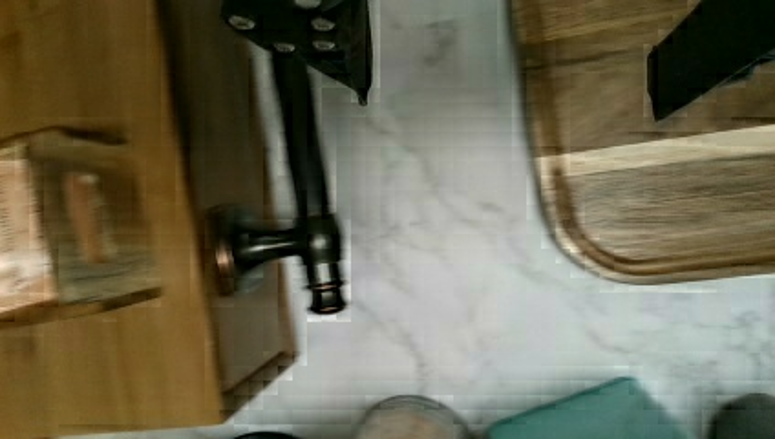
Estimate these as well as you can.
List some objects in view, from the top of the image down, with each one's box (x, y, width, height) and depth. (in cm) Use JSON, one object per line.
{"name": "wooden cutting board", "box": [512, 0, 263, 284], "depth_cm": 35.9}
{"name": "small wooden box", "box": [0, 130, 161, 192], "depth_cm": 22.9}

